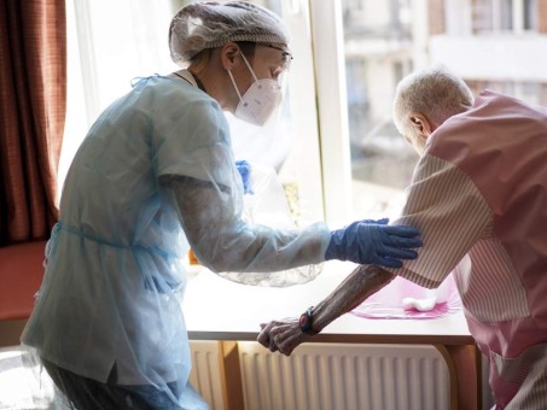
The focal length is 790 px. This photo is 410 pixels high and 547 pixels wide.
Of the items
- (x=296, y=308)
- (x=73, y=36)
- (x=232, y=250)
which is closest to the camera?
(x=232, y=250)

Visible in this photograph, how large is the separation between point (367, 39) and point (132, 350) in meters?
1.50

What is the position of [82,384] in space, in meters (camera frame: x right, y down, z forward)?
(-0.40, 0.37, 1.66)

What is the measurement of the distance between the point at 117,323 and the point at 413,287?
3.20ft

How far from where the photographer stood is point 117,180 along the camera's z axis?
5.22 feet

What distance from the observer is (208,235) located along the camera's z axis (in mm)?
1540

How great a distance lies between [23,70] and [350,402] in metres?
1.53

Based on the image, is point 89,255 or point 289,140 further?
point 289,140

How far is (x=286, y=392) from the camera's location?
2.68m

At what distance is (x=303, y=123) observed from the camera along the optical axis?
2.74m

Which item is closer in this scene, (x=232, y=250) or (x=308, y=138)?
(x=232, y=250)

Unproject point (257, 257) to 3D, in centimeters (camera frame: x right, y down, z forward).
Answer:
(-3, 10, 157)

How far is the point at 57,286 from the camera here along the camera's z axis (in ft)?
5.50

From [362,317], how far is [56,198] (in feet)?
3.93

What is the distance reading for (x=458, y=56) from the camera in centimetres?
263

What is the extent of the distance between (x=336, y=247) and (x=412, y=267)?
17 cm

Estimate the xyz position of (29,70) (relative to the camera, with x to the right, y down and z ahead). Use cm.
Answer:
(-79, -44, 261)

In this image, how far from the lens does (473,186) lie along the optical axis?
4.79 ft

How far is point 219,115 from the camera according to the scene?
159 centimetres

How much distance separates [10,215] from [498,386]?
1811 millimetres

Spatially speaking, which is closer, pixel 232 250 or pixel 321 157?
pixel 232 250

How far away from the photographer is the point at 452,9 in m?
2.59

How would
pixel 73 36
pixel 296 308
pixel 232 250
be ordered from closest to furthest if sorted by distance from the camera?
pixel 232 250 → pixel 296 308 → pixel 73 36
